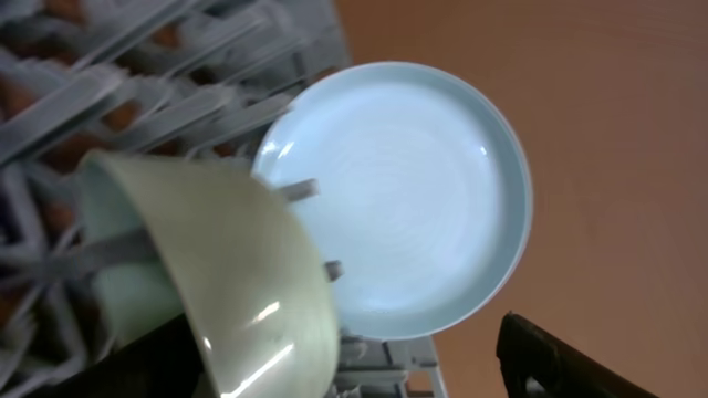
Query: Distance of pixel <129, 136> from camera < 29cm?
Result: yes
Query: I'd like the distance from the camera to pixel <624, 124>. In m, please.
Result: 0.360m or so.
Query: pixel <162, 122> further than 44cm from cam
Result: no
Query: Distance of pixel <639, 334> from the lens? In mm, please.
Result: Close to 397mm.
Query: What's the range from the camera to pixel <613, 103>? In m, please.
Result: Maybe 0.359m.
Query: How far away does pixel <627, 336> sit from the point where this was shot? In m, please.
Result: Approximately 0.399m.
